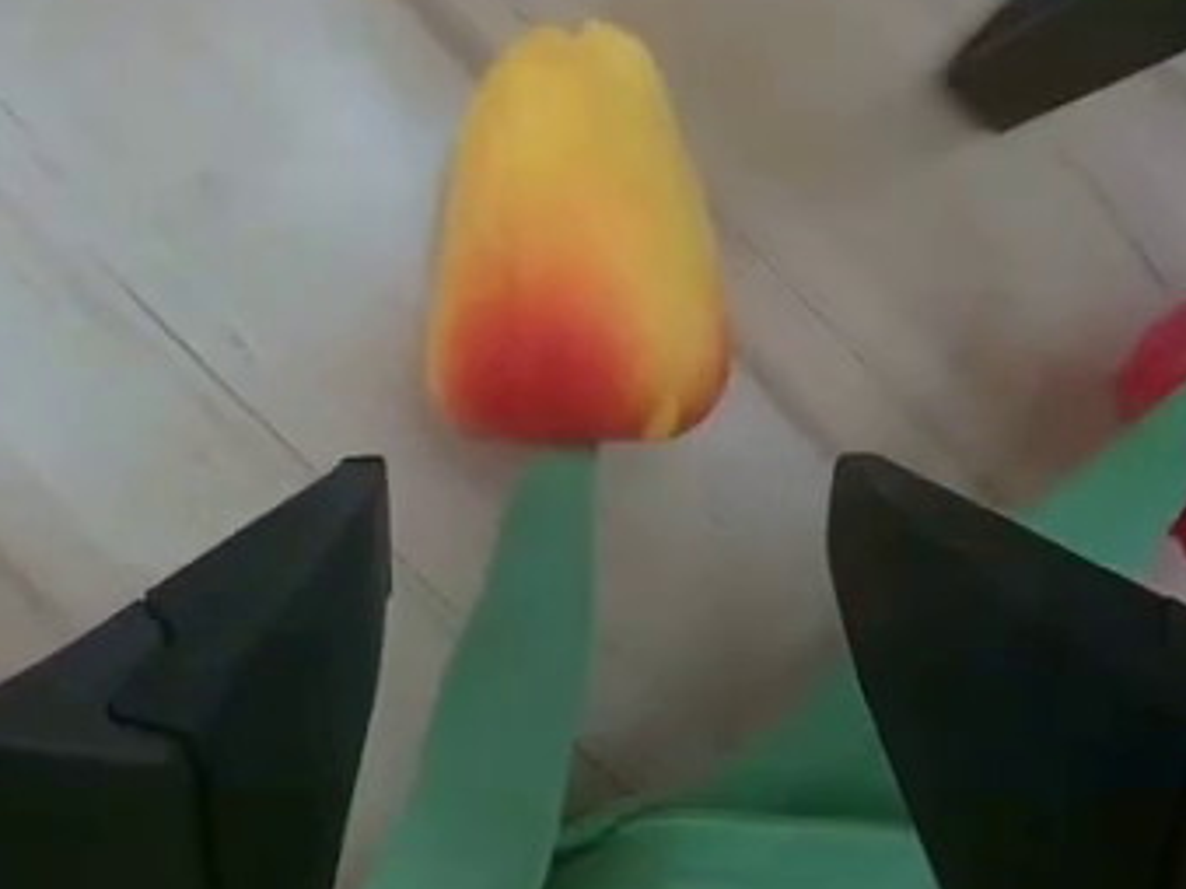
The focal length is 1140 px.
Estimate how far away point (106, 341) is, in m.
0.129
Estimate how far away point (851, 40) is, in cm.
14.5
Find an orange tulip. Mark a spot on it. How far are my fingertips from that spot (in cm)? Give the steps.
Where the fingertips would meet: at (613, 496), depth ≈ 10.9 cm
Orange tulip: at (582, 348), depth ≈ 11.6 cm
Forward = object depth − fingertip depth = 11.6 − 10.9 = 0.7 cm
Right of the fingertips ≈ -0.2 cm
Down from the fingertips ≈ -1.4 cm
Distance = √(forward² + right² + down²) = √(0.7² + (-0.2)² + (-1.4)²) = 1.6 cm
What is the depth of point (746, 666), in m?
0.135
